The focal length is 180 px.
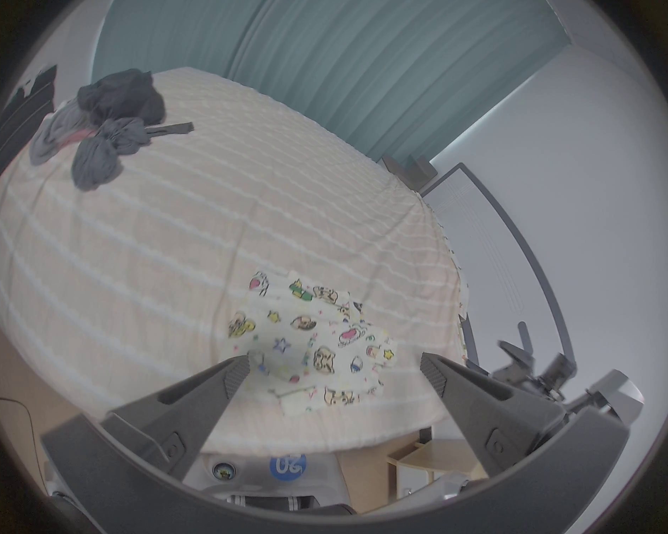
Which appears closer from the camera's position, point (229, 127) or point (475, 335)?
point (229, 127)

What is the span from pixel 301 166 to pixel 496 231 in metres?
1.04

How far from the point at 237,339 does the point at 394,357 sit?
12.86 inches

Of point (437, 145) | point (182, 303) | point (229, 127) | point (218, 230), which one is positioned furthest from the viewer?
point (437, 145)

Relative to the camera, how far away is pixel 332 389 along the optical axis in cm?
28.1

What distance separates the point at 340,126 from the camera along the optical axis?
48.30 inches

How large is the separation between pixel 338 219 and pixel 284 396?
485mm

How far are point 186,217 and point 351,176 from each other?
28.05 inches

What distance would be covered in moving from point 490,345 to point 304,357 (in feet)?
2.89

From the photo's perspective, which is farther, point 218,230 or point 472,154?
point 472,154

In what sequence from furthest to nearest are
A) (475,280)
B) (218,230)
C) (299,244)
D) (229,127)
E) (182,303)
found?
(475,280) → (229,127) → (299,244) → (218,230) → (182,303)

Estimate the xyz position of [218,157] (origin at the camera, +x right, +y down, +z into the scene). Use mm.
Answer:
(-315, -299, 402)

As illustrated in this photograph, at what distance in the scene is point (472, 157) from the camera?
1050mm

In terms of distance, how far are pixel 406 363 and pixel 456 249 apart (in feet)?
2.82

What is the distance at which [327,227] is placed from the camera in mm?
513

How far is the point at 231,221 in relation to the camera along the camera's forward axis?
0.34 metres

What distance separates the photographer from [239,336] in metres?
0.24

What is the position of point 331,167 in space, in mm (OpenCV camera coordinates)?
(-10, -429, 735)

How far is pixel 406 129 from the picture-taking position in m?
1.26

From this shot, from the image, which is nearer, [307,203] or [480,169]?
[307,203]

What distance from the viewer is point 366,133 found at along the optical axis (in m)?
1.28

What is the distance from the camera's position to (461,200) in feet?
3.43

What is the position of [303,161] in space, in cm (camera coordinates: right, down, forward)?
(-11.5, -40.4, 63.7)
